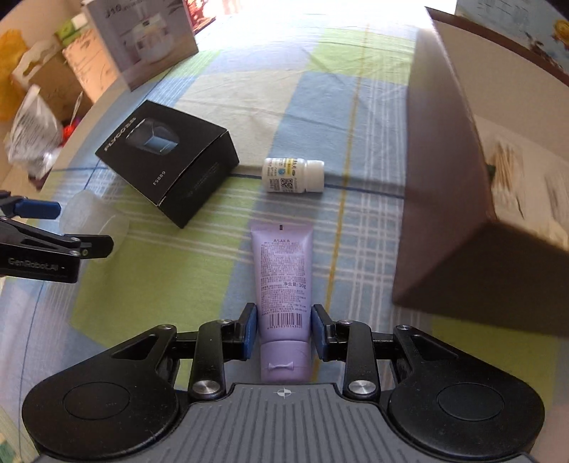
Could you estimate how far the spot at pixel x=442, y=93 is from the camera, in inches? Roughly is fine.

4

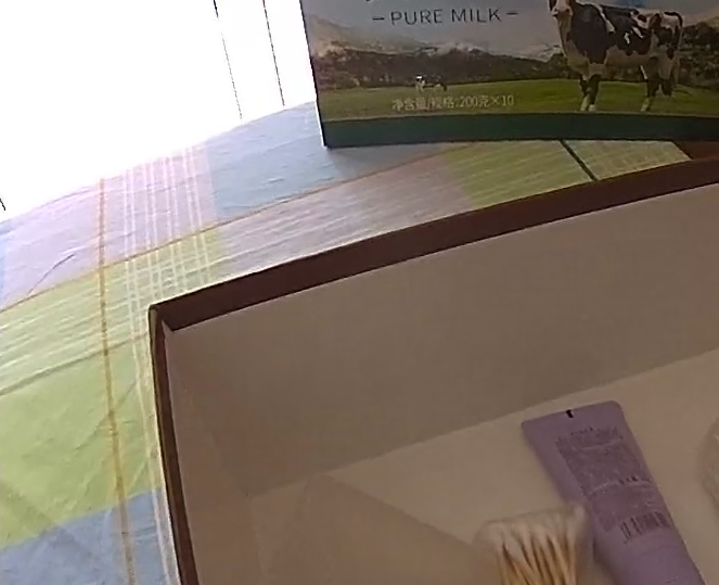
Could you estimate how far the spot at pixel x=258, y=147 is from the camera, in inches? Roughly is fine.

21

